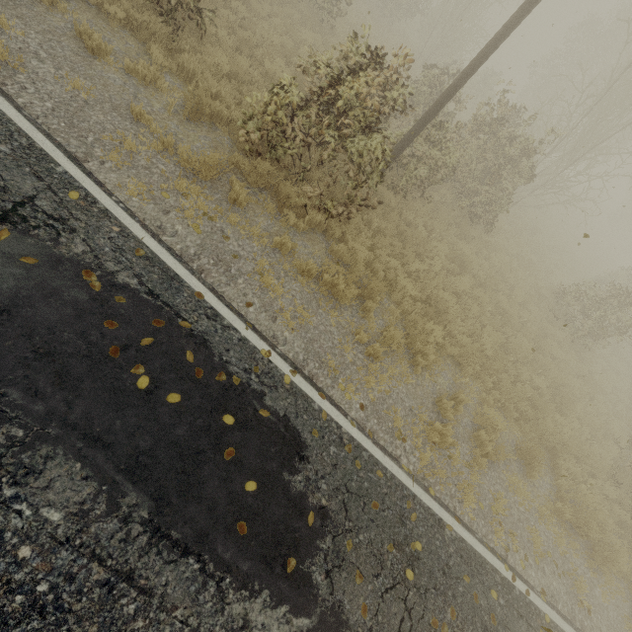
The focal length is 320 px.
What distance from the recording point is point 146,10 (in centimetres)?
714

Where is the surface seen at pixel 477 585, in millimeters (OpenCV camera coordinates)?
(2615, 4358, 5117)

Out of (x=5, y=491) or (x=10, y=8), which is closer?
(x=5, y=491)

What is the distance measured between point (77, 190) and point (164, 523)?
4378 millimetres

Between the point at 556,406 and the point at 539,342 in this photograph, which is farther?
the point at 539,342

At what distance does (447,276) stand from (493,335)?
213 cm

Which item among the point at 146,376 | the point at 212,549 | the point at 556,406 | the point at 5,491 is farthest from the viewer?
the point at 556,406

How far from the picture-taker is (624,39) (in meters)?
23.6

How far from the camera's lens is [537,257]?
15141 millimetres

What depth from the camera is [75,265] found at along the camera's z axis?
3875 mm

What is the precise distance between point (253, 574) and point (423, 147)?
1035 centimetres

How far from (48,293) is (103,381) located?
119cm

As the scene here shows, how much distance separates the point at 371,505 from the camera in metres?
4.67

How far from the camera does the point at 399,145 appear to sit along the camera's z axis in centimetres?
915

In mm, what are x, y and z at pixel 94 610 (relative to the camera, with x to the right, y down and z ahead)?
(-1891, 2514, 2695)

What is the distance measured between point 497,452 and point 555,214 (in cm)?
2602

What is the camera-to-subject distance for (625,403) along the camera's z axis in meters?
13.6

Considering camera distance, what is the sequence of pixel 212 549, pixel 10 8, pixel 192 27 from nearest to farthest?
pixel 212 549
pixel 10 8
pixel 192 27

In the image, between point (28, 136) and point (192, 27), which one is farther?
point (192, 27)

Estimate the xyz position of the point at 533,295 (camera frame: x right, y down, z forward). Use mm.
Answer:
(8457, -786, 12273)

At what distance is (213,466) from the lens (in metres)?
3.71

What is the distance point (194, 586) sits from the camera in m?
3.13

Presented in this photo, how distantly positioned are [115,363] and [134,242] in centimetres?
183
